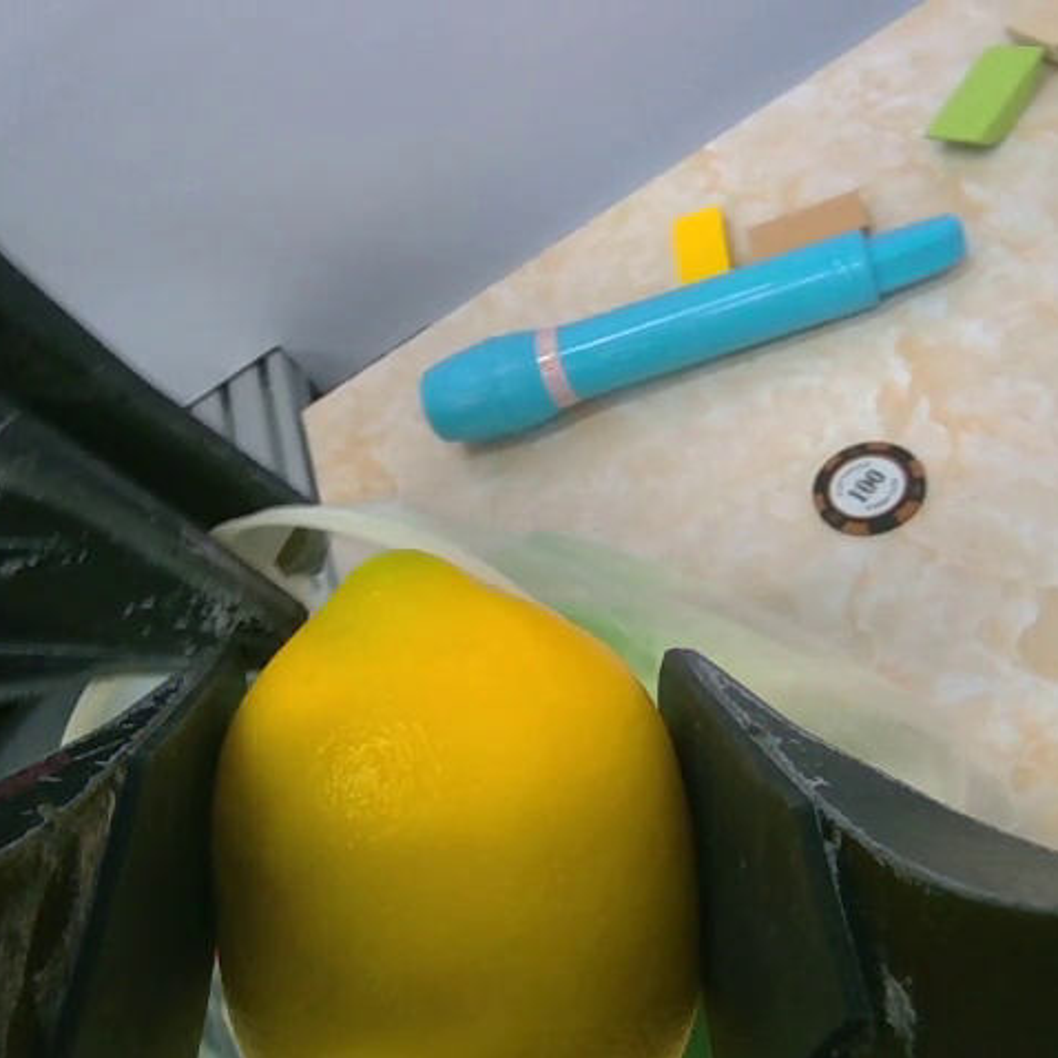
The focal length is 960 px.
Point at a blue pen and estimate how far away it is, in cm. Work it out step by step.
Location: (503, 386)
Edges: (425, 412), (964, 232)
Apparent size = √((964 - 425)² + (412 - 232)²) = 568 px
Physical size ≈ 23.4 cm
Distance = focal length × physical size / apparent size = 960 × 23.4 / 568 = 39.5 cm
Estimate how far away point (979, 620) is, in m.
0.31
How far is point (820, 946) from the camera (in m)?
0.08
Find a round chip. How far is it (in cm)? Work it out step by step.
Location: (868, 485)
Edges: (813, 489), (926, 489)
Apparent size = 926 - 813 = 113 px
Physical size ≈ 3.9 cm
Distance = focal length × physical size / apparent size = 960 × 3.9 / 113 = 33.1 cm
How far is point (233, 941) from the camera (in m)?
0.11
